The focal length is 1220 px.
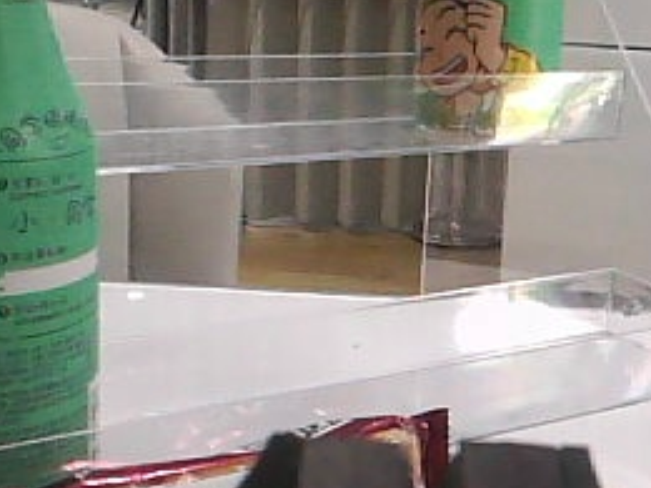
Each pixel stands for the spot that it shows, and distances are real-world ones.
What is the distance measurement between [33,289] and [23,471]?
53mm

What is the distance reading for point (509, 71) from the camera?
0.52 m

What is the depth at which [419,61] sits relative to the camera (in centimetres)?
54.3

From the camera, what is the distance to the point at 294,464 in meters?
0.11

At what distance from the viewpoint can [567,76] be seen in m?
0.53

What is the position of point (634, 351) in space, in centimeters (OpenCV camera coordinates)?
(12.5, 4.4, 48.8)

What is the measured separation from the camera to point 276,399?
40.9cm

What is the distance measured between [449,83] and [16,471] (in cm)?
24.6

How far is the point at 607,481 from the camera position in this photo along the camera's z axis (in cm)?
64.5

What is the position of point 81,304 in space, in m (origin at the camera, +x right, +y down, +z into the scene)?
(-0.073, 0.018, 0.376)

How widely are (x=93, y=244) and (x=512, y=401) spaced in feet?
0.56

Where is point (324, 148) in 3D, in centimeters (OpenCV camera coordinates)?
(0.0, -3.8, 48.8)

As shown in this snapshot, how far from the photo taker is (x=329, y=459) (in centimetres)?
10.7

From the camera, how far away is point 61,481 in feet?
1.14

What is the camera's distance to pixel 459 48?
0.52m
